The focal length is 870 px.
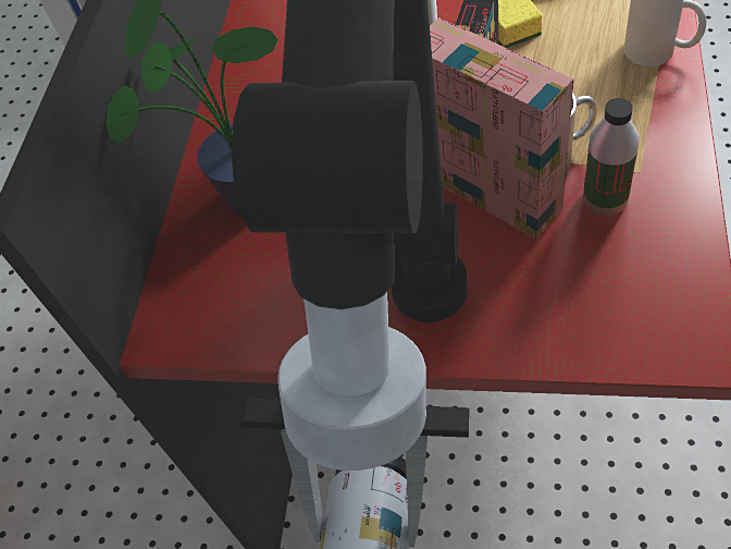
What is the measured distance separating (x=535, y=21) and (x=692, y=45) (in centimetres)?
22.1

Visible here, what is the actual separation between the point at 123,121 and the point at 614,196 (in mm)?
580

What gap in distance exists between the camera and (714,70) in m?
2.343

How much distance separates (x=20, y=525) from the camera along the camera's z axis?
1876 millimetres

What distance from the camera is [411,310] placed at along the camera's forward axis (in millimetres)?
1007

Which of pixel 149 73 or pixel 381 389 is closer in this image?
pixel 381 389

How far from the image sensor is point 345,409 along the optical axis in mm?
474

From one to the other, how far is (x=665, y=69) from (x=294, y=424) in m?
0.929

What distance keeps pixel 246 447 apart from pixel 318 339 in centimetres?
112.7

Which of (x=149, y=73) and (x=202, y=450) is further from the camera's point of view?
(x=202, y=450)

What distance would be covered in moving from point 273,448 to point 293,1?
137.9 centimetres

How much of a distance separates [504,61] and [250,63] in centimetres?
50.7

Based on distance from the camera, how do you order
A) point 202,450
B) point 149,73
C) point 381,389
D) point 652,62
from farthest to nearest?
point 202,450, point 652,62, point 149,73, point 381,389

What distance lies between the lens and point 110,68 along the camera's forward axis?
1010 millimetres

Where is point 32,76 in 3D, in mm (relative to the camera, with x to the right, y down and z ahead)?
(-1006, -597, 2689)

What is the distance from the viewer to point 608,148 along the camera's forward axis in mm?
982

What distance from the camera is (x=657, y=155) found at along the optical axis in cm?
111.7

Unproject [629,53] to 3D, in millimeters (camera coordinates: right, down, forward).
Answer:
(373, -311, 1213)

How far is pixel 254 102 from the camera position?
383mm

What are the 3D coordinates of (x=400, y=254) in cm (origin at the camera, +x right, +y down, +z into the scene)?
(3.8, -2.1, 93.0)

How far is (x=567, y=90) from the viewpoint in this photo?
91.0 cm

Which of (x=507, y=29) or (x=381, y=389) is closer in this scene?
(x=381, y=389)

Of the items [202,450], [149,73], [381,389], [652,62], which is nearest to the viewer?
[381,389]
